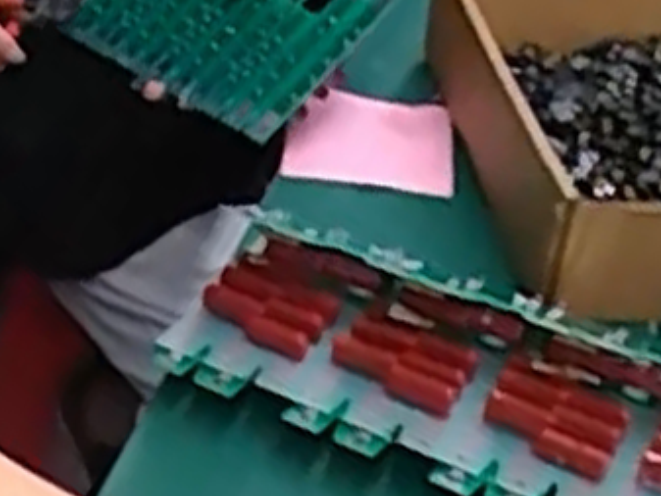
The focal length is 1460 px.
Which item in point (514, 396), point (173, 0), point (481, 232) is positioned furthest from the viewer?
point (173, 0)

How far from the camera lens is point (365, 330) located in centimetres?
58.5

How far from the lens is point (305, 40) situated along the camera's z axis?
747 millimetres

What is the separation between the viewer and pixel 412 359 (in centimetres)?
57.5

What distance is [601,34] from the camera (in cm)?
85.1

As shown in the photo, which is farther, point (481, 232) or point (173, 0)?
point (173, 0)

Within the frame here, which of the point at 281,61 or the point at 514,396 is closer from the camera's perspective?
the point at 514,396

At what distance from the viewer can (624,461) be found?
21.69 inches

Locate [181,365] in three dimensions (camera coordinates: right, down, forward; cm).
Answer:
(-6.0, 4.7, 58.2)

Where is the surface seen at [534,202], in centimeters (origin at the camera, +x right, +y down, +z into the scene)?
(8.9, -2.0, 64.9)

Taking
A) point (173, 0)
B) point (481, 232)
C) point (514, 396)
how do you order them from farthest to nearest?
point (173, 0), point (481, 232), point (514, 396)

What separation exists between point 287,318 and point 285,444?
2.01 inches

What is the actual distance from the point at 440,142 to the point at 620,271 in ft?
0.45

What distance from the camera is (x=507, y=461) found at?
21.80 inches

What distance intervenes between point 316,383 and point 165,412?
6.5cm

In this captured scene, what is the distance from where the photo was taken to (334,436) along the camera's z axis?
56.4 centimetres

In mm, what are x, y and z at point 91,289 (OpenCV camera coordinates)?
(-165, 29, 998)

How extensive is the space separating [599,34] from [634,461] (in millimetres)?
367

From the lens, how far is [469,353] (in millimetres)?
578

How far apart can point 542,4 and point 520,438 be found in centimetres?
37.4

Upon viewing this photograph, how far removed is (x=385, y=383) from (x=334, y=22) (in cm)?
23.9

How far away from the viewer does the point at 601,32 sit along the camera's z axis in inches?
33.71

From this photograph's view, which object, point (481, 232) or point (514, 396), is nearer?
point (514, 396)
